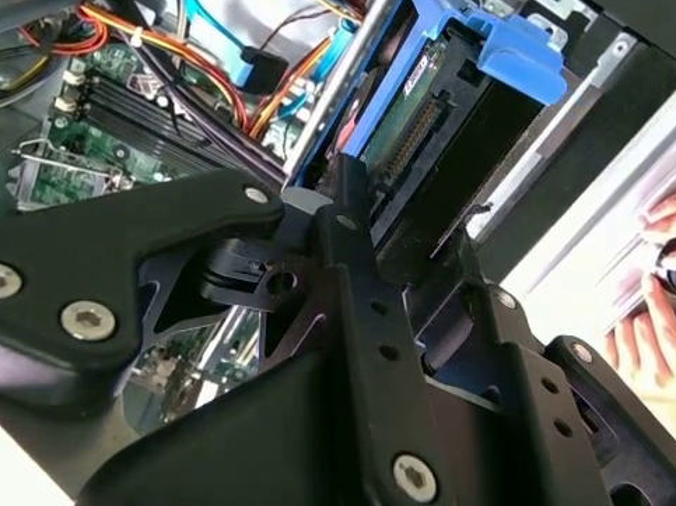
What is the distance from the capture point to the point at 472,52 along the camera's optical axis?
0.125 m

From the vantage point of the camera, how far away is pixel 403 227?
13.5 centimetres

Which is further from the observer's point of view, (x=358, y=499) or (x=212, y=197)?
(x=212, y=197)

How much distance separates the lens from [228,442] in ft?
0.215

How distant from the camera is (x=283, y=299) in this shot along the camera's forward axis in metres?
0.112

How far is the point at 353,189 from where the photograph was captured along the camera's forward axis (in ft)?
0.429

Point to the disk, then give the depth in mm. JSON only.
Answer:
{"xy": [420, 104], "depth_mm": 133}

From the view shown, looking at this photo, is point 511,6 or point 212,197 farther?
point 511,6

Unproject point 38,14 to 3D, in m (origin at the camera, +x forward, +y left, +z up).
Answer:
(0.279, 0.152, 0.121)

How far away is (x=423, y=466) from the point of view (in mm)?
67

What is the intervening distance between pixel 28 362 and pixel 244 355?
16.81 inches

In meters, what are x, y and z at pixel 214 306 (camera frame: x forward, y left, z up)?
(0.107, 0.024, -0.010)

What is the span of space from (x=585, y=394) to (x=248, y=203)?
0.076m

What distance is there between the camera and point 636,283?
444 millimetres

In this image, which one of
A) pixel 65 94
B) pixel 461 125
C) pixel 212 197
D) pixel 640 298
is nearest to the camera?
pixel 212 197

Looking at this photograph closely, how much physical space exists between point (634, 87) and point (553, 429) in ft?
0.507

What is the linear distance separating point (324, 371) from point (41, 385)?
37mm

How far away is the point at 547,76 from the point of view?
115mm
